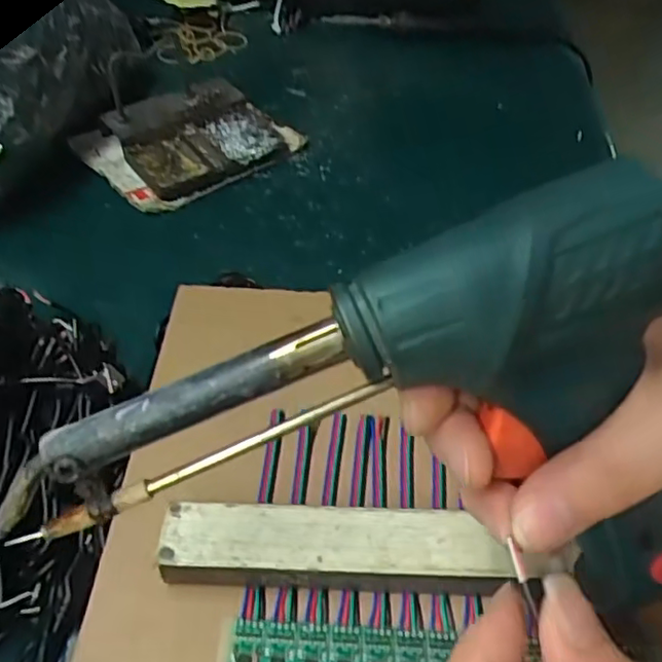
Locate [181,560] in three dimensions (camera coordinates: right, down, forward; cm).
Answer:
(-5.6, 8.6, 24.6)

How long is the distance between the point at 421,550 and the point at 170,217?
307 mm

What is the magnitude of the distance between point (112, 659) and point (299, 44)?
0.565m

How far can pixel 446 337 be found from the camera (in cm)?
15.9

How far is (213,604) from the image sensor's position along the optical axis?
0.252 m

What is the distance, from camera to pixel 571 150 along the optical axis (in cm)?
81.2

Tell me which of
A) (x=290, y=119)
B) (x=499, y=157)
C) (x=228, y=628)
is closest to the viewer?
(x=228, y=628)

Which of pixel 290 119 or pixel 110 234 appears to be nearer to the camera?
pixel 110 234

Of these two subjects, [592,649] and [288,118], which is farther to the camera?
[288,118]

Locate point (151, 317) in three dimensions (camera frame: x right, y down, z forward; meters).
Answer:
(-0.109, -0.008, 0.399)

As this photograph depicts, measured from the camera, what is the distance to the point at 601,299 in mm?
157

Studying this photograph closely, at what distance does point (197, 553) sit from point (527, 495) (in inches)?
5.20

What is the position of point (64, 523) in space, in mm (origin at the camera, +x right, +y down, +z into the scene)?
(-73, 53, 179)

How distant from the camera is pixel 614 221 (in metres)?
0.155

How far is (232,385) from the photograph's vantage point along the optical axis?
16.7 centimetres

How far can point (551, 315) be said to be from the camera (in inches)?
6.19

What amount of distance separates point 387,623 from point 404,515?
0.041 metres

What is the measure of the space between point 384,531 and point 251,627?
0.062m

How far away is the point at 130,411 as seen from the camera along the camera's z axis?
0.168 meters

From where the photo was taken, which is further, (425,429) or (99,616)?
(99,616)

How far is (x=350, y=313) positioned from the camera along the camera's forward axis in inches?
6.39

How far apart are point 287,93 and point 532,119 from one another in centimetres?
32.5

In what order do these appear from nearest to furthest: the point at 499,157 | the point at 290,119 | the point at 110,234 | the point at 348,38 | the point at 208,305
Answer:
the point at 208,305
the point at 110,234
the point at 290,119
the point at 348,38
the point at 499,157
